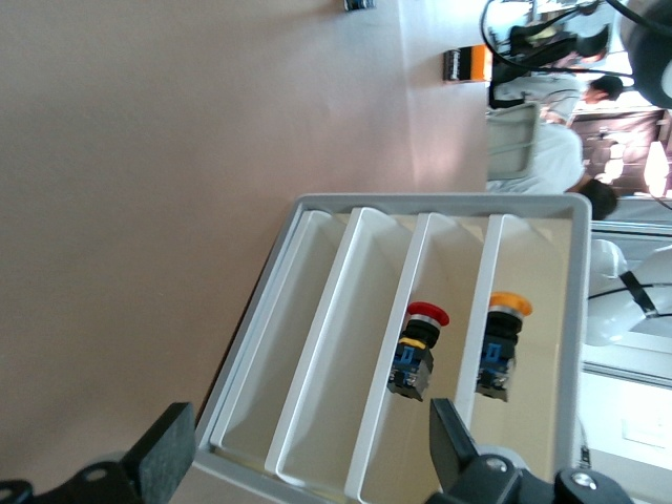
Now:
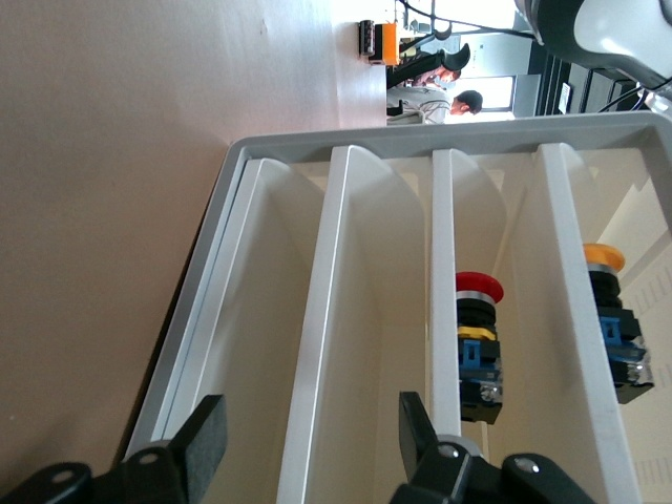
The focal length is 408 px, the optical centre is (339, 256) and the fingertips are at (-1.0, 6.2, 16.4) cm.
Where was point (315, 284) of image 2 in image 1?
[324, 300]
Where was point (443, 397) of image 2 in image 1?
[378, 378]
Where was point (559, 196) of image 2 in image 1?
[487, 257]
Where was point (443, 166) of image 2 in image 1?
[422, 226]
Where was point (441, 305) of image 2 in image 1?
[392, 322]
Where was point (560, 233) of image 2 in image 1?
[478, 283]
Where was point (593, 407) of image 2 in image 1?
[458, 396]
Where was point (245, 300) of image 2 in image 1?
[293, 301]
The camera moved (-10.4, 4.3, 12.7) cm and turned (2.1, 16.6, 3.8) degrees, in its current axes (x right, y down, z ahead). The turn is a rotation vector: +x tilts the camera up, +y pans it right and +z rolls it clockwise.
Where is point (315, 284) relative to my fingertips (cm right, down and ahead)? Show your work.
Match in image 1: (324, 300)
Lens distortion: small
Without the rotation = (324, 300) rotated by (-2.1, -16.6, -3.8) degrees = (204, 323)
Parallax in x = 204 - 315 = -111 px
Pixels from centre = 204 - 339 = -135 px
Depth = (focal length · move right - pixels from centre · move ahead) / parallax = (408 · (-10.4) - (-135) · 12.7) / (-111) = (-4243.2 - (-1714.5)) / (-111) = -2528.7 / (-111) = 22.8 cm
Right of the camera = (x - centre x) · depth / focal length = (315 - 339) · 22.8 / 408 = -1.3 cm
Down from the camera = (y - centre y) · depth / focal length = (284 - 256) · 22.8 / 408 = 1.6 cm
Offset = (right, down, depth) - fingertips = (-1.3, 1.6, 22.8) - (-1.0, 6.2, 16.4) = (-0.3, -4.6, 6.4) cm
Between the fingers? no
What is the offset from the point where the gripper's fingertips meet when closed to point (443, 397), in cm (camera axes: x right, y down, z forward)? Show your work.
Match in image 1: (378, 378)
Lens distortion: small
Without the rotation = (378, 378) rotated by (-2.1, -16.6, -3.8) degrees = (267, 397)
Parallax in x = 267 - 443 = -176 px
Pixels from centre = 267 - 339 = -72 px
Depth = (focal length · move right - pixels from centre · move ahead) / parallax = (408 · (-10.4) - (-72) · 12.7) / (-176) = (-4243.2 - (-914.4)) / (-176) = -3328.8 / (-176) = 18.9 cm
Right of the camera = (x - centre x) · depth / focal length = (443 - 339) · 18.9 / 408 = 4.8 cm
Down from the camera = (y - centre y) · depth / focal length = (397 - 256) · 18.9 / 408 = 6.5 cm
Offset = (right, down, depth) - fingertips = (4.8, 6.5, 18.9) - (-1.0, 6.2, 16.4) = (5.8, 0.3, 2.5) cm
Between the fingers? no
